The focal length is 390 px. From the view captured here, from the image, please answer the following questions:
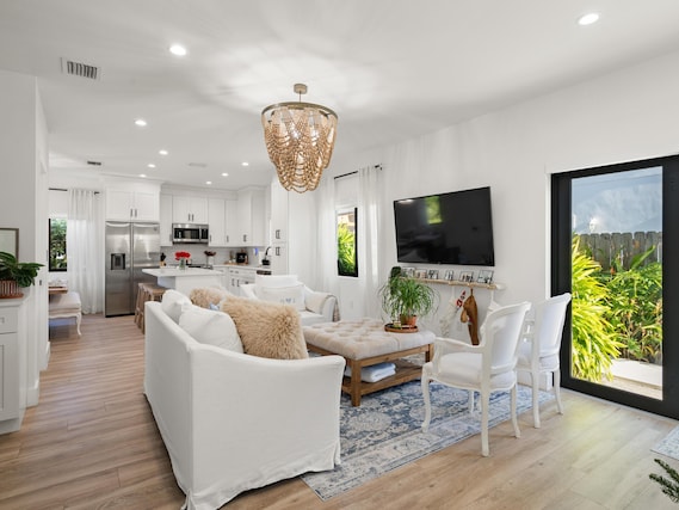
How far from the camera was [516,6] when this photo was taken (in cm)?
230

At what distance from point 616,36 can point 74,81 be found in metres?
4.18

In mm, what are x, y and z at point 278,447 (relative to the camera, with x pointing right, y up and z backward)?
(-324, -1028, -2089)

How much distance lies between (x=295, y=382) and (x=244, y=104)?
9.39 ft

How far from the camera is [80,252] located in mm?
7600

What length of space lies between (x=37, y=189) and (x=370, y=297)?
3878 millimetres

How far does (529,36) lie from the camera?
2617 mm

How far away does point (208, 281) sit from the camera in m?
5.73

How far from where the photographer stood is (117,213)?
7463 mm

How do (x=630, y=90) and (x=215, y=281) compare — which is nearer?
(x=630, y=90)

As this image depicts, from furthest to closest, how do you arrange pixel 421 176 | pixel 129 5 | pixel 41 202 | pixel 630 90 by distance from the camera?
pixel 421 176
pixel 41 202
pixel 630 90
pixel 129 5

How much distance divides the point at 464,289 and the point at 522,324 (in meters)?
1.79

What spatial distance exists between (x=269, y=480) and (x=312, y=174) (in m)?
2.41

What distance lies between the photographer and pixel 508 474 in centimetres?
222

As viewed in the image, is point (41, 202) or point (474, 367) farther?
point (41, 202)

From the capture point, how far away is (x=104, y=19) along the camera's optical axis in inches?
96.6

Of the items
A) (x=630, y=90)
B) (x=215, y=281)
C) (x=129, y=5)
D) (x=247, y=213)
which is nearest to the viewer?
(x=129, y=5)

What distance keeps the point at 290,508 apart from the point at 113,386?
2545mm

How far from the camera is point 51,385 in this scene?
3.69m

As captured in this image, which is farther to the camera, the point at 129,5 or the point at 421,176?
the point at 421,176

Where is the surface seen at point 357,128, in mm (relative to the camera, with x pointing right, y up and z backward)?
(215, 1496, -4615)

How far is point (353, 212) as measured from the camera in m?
6.04

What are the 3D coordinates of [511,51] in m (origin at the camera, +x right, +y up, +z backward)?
(1.25, 1.47, -2.82)
